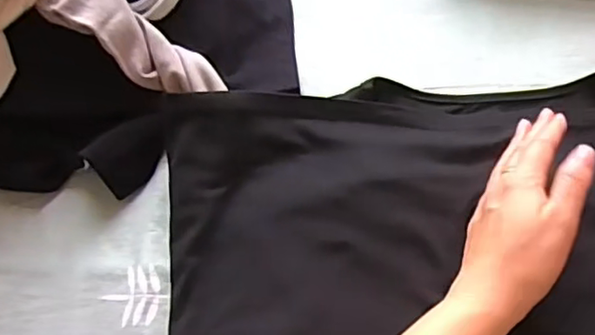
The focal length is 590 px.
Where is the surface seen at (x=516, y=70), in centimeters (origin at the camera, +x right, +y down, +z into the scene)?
(17.9, -7.6, 47.2)

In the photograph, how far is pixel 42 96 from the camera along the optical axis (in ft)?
1.590

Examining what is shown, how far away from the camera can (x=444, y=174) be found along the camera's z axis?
432mm

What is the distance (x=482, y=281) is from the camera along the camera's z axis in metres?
0.318

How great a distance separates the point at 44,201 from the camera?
0.488m

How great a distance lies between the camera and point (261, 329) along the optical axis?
39.0cm

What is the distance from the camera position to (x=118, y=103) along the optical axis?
0.471 m

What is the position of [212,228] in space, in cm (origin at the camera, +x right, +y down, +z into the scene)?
(-5.7, 4.6, 43.0)

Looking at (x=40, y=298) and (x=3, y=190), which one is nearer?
(x=40, y=298)

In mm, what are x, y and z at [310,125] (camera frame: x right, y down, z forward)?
(13, -29, 460)

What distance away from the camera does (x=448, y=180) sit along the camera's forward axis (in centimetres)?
42.9

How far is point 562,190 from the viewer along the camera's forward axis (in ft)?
1.085

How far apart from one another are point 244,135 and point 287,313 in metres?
0.138

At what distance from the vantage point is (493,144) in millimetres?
440

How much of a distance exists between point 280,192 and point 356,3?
20.2 cm

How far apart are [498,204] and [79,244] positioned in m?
0.306

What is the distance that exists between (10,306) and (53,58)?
183 mm

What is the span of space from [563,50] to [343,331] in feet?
0.959

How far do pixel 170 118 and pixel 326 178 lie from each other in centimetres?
12.1
